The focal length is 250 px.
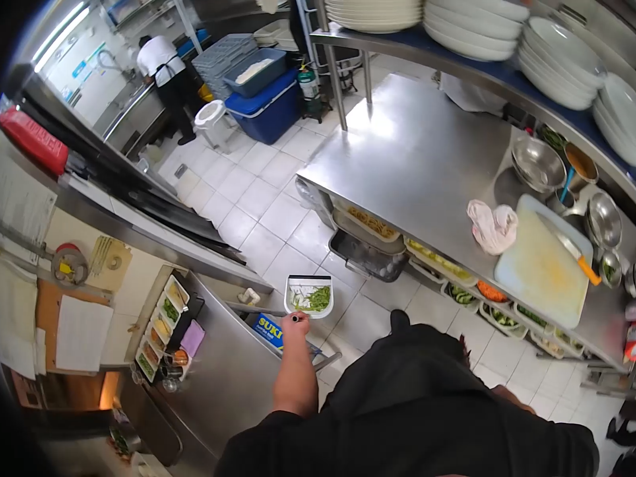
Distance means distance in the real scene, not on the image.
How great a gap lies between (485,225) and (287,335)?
65.0 cm

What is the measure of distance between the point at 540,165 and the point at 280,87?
198.7 centimetres

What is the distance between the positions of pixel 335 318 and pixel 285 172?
4.040ft

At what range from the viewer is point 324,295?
1422 millimetres

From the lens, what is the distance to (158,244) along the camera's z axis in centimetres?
77.4

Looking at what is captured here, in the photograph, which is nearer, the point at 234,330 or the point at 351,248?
the point at 234,330

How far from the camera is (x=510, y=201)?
656 mm

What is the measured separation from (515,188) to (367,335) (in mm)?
1175

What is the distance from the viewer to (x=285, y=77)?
1860 millimetres

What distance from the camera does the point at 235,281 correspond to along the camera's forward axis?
51.37 inches

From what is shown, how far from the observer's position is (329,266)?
165.8 centimetres

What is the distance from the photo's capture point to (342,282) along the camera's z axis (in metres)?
1.623

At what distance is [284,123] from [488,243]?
2035 millimetres

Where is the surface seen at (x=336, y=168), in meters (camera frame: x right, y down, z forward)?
(0.062, -0.245, 0.839)

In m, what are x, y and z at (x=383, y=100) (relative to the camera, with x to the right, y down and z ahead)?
(0.267, -0.601, 0.918)

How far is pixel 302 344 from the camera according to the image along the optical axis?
0.603m

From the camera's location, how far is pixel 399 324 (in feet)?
4.353

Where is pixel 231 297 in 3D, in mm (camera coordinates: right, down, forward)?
(-489, 327, 1292)

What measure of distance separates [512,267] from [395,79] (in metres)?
0.957
